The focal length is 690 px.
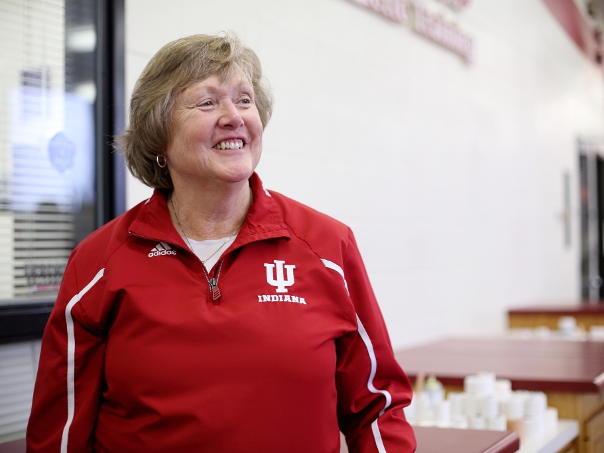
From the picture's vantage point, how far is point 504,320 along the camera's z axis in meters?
4.98

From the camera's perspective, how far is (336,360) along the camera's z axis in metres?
1.40

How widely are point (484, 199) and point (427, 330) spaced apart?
4.19ft

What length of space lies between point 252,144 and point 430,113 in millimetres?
2685

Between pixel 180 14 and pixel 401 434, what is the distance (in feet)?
5.25

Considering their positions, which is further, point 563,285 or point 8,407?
point 563,285

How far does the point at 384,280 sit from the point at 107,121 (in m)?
1.77

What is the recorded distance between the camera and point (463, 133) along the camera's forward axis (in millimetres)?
4383

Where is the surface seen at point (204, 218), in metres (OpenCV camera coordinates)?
(-0.21, -0.02, 1.46)

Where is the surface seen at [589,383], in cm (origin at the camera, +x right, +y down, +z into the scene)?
(100, 54, 240)

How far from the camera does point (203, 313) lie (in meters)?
1.29

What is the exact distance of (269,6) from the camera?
276 cm

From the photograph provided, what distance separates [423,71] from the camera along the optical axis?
3.90 metres

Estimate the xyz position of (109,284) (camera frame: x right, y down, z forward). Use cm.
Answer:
(-37, 11, 132)

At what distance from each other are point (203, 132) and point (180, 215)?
0.20m

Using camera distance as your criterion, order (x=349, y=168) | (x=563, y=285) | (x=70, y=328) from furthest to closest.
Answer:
(x=563, y=285), (x=349, y=168), (x=70, y=328)

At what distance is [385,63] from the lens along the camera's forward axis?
3.53m

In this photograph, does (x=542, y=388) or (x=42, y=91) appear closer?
(x=42, y=91)

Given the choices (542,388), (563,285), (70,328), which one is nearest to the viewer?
(70,328)

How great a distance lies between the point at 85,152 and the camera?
206 centimetres

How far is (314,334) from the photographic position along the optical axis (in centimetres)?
133

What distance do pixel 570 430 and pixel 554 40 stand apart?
5047 millimetres

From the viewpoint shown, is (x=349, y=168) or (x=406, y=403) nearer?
(x=406, y=403)
